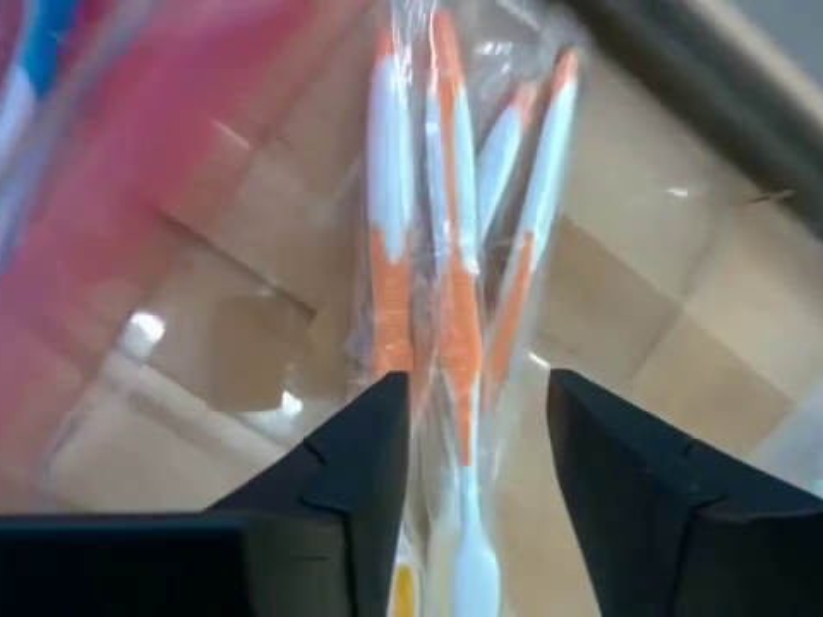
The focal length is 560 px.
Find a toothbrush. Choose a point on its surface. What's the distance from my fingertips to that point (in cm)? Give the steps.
Where the fingertips would meet: at (492, 399), depth ≈ 10.9 cm
Toothbrush: at (450, 143), depth ≈ 16.6 cm
Ahead = object depth − fingertip depth = 16.6 − 10.9 = 5.7 cm
Right of the fingertips ≈ -0.7 cm
Down from the fingertips ≈ -6.6 cm
Straight-line distance = √(ahead² + right² + down²) = √(5.7² + (-0.7)² + (-6.6)²) = 8.7 cm
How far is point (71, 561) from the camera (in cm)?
3.4
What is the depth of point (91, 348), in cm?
16.7
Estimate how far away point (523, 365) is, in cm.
18.5
